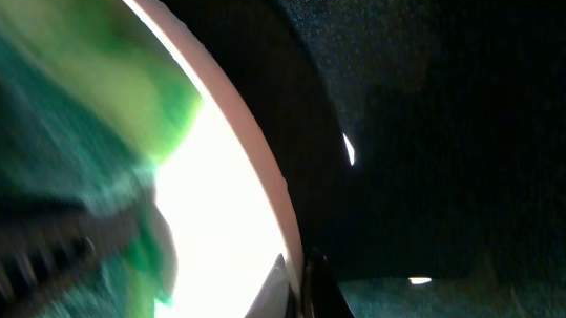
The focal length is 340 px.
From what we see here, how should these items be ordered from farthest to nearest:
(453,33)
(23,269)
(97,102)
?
1. (97,102)
2. (23,269)
3. (453,33)

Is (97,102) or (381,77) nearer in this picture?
(381,77)

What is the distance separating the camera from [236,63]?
0.276ft

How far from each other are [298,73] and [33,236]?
71mm

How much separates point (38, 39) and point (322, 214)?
0.107 meters

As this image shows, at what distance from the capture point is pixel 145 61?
0.316 ft

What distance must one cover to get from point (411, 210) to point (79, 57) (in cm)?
10.7

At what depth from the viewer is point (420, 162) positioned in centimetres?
7.2

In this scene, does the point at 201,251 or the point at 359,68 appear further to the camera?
the point at 201,251

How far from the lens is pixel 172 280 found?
0.132 meters

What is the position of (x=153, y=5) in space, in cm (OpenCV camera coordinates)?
(-3.3, -4.0, 8.8)

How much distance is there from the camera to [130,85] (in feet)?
0.335

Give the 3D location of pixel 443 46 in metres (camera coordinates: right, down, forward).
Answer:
(0.030, -0.021, 0.062)

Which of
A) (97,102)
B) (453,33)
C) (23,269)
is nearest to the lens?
(453,33)

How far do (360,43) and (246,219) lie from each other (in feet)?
0.201

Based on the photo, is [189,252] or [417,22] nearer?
[417,22]

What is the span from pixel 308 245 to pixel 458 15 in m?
0.067

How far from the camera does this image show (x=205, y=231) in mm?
114

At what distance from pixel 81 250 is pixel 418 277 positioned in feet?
0.299

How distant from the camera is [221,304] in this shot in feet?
0.412

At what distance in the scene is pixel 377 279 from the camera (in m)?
0.089

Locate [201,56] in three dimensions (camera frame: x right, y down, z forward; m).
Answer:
(-0.021, -0.027, 0.088)

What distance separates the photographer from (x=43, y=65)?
116mm
